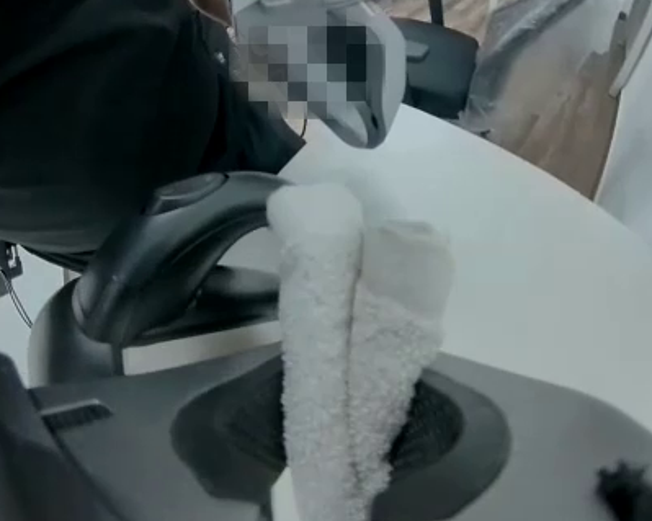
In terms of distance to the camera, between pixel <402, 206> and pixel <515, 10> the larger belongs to pixel <515, 10>.
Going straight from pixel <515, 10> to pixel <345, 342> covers 0.93 m.
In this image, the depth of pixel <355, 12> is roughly 0.12 m.
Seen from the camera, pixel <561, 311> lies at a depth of 0.19 m.
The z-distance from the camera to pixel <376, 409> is 0.08 m.
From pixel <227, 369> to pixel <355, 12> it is 0.22 m.
